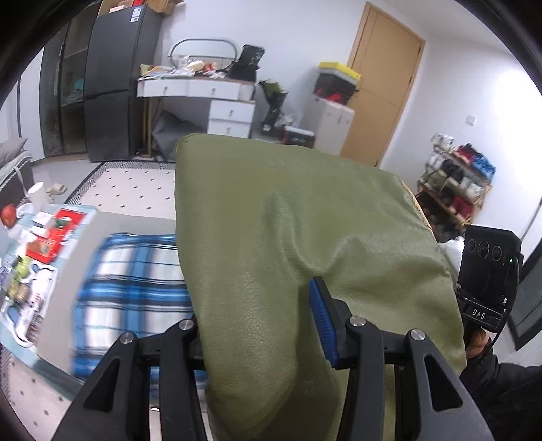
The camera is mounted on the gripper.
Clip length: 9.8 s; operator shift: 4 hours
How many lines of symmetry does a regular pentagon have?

Five

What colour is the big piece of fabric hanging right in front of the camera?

Olive green

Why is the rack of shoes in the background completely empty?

It isn't empty; there are several shoes on its shelves.

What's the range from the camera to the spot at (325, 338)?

76 mm

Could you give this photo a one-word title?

Laundry

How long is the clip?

The clip is 9.8 s long.

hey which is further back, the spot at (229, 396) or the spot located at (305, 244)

The spot located at (305, 244)

